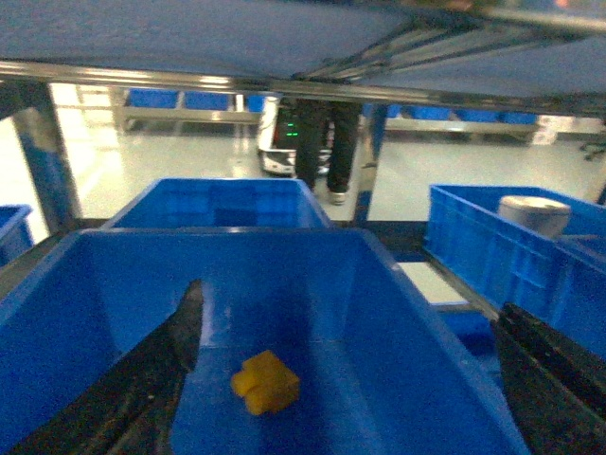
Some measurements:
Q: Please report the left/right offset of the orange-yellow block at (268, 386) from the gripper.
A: 5.5 centimetres to the left
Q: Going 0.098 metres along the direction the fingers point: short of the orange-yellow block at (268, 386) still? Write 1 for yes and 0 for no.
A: 1
